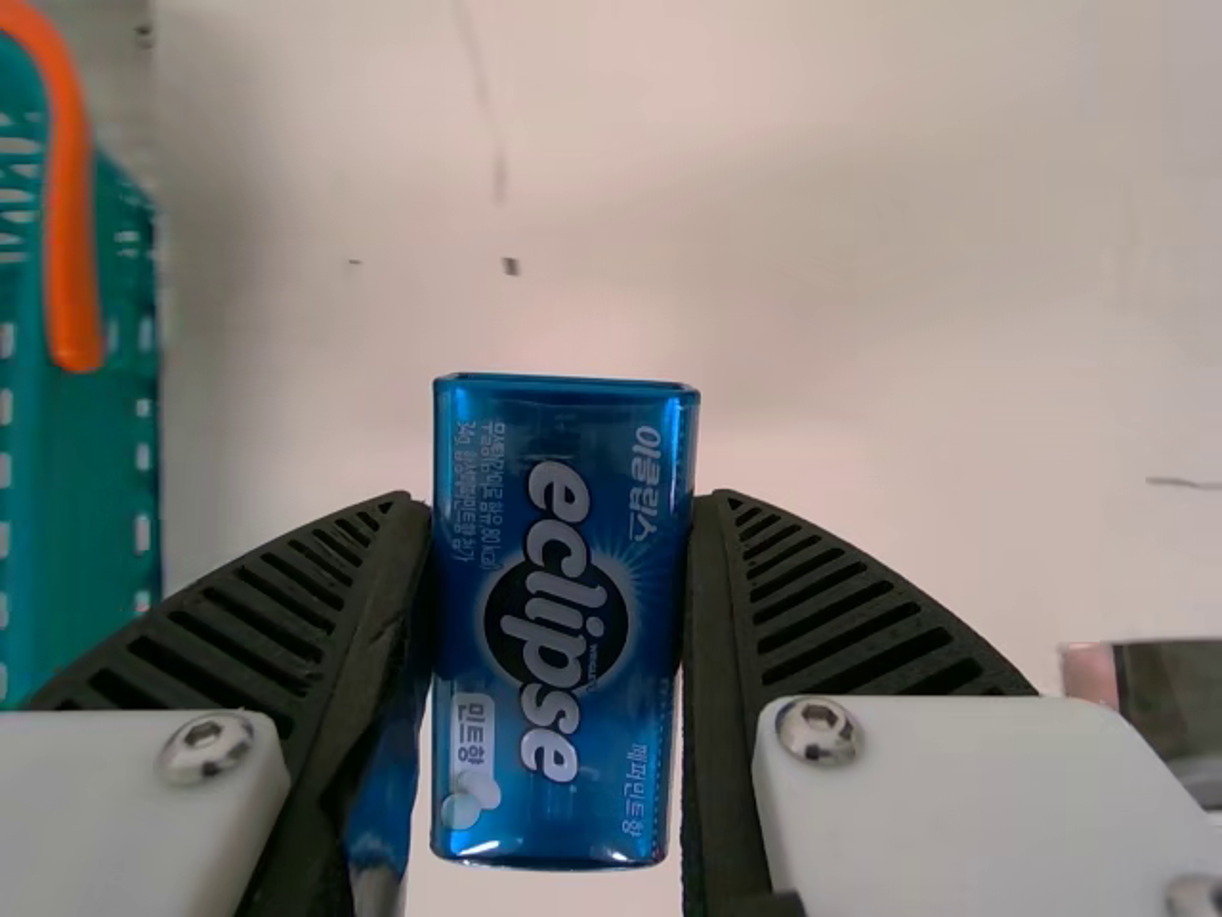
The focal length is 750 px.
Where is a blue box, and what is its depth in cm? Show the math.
Pixel: (558, 763)
Edge pixels: (546, 868), (567, 379)
Span in the image = sqrt((567 - 546)^2 + (868 - 379)^2) = 489 px
Actual span ≈ 7.4 cm
Depth = focal length * actual span / span in the image = 750 * 7.4 / 489 = 11.3 cm
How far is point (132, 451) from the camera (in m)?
0.243
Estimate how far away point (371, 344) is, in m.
0.263
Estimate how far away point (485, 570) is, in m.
0.109
